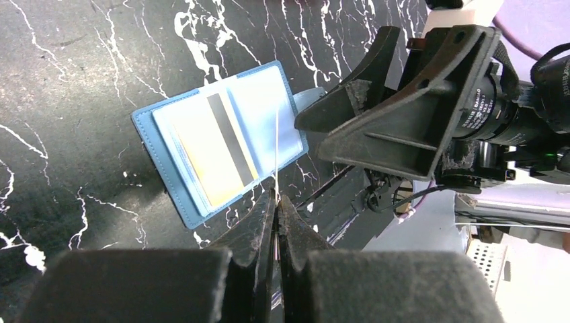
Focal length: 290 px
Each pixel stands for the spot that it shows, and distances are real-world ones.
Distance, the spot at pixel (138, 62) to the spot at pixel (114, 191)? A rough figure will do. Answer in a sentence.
Taking depth into account, the spot at pixel (138, 62) and the spot at pixel (114, 191) are 4 inches apart.
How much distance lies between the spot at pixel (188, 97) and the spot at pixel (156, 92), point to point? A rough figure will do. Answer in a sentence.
A straight line from the spot at pixel (188, 97) to the spot at pixel (156, 92) would be 1 inch long.
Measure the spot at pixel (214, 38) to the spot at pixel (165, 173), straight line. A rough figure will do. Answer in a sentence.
The distance separating the spot at pixel (214, 38) and the spot at pixel (165, 173) is roughly 5 inches.
